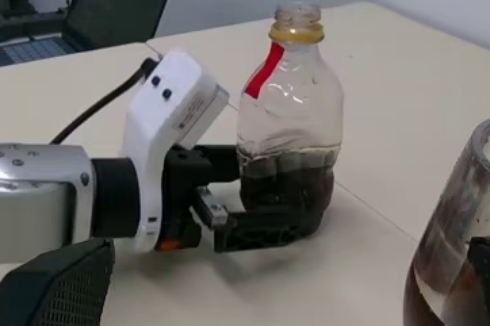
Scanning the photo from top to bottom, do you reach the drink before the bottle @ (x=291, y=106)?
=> No
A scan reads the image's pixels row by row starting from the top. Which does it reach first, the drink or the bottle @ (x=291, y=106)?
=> The bottle
